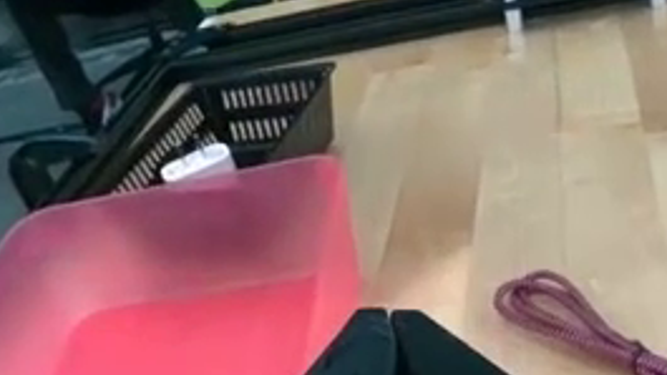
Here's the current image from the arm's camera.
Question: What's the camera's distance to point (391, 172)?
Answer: 52 centimeters

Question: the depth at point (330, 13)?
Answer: 76 centimeters

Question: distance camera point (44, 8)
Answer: 237 centimeters

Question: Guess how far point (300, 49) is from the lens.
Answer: 72 centimeters

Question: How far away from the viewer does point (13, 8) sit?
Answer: 244 centimeters

